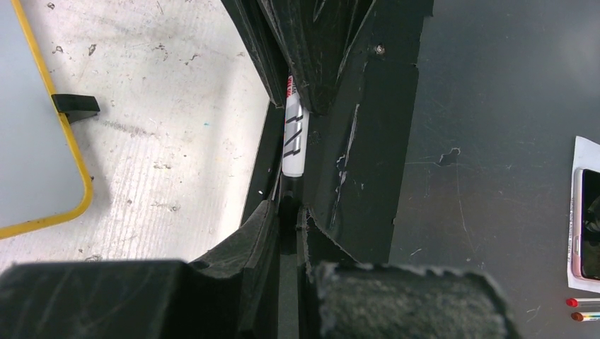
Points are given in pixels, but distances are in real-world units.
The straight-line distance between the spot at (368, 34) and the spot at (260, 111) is 16 centimeters.
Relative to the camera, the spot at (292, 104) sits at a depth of 13 centimeters.
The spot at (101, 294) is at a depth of 3 centimeters.
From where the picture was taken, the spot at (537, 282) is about 39 centimeters away.
